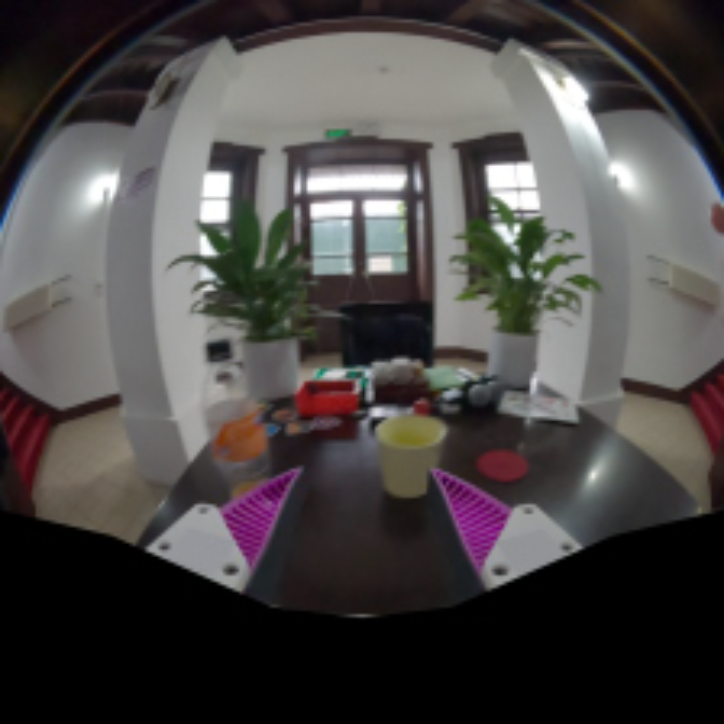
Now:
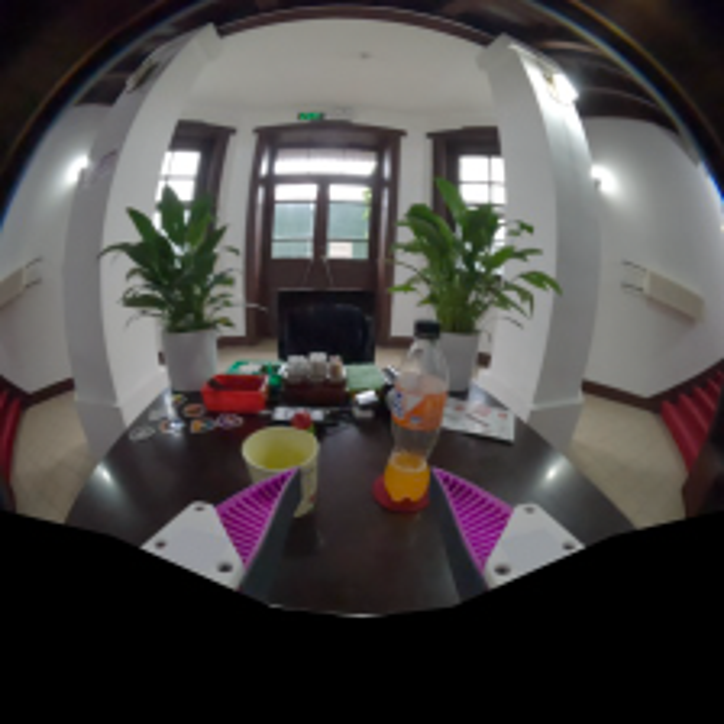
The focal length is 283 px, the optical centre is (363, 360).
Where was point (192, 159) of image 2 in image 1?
[224, 180]
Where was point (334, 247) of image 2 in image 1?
[374, 262]
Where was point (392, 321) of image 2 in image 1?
[436, 331]
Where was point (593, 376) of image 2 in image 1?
[629, 373]
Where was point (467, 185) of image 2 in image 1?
[496, 193]
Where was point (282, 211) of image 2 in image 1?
[320, 229]
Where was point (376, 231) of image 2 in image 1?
[414, 244]
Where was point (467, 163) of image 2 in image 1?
[493, 170]
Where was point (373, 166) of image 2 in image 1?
[404, 180]
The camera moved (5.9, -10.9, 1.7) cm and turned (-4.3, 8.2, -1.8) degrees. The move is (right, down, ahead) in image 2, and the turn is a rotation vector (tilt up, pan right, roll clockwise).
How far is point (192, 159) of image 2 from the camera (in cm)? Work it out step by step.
Same point in image 1: (224, 180)
Lens distortion: too large to triangulate
Estimated depth: about 255.2 cm
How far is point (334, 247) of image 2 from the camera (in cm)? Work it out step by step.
Same point in image 1: (374, 262)
Lens distortion: too large to triangulate
Estimated depth: about 356.3 cm
